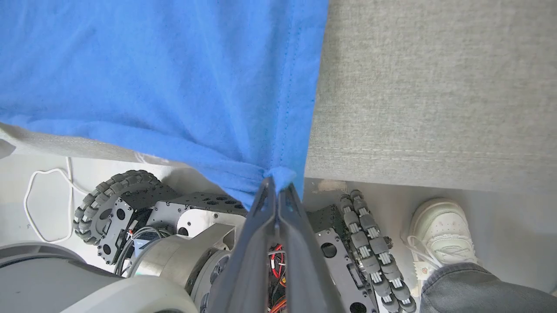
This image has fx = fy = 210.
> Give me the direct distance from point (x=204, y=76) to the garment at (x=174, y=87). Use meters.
Around 0.020 meters.
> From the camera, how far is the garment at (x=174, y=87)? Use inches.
Around 5.0 inches.
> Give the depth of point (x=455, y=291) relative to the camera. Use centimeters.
Around 25.8 centimeters.
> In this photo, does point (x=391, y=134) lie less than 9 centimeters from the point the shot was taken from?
No.
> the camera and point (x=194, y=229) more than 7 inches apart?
Yes.
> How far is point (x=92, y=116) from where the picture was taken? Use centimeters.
Around 16.0 centimeters.
